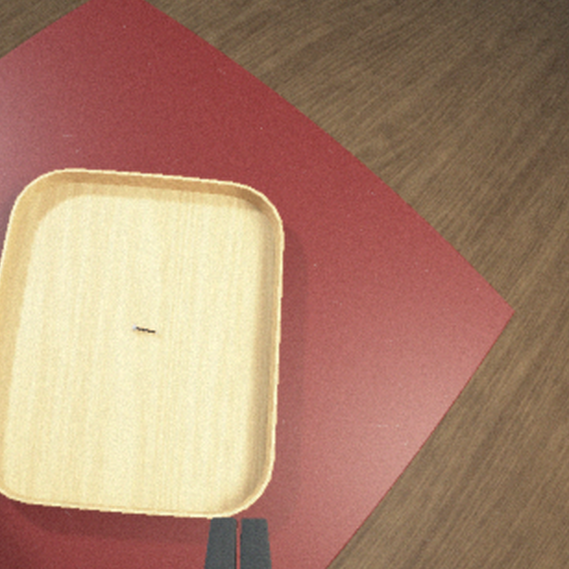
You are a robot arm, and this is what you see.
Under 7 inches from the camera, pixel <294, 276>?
Nope.
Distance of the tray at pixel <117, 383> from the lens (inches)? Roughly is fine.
16 inches.
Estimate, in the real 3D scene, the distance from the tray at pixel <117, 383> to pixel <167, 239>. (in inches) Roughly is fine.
5 inches.
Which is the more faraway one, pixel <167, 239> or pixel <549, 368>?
Pixel <549, 368>.
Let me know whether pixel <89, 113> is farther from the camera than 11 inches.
Yep.
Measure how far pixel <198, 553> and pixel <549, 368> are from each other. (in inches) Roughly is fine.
51 inches.
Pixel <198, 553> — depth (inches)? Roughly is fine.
15 inches.
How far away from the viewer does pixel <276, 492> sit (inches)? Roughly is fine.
16 inches.
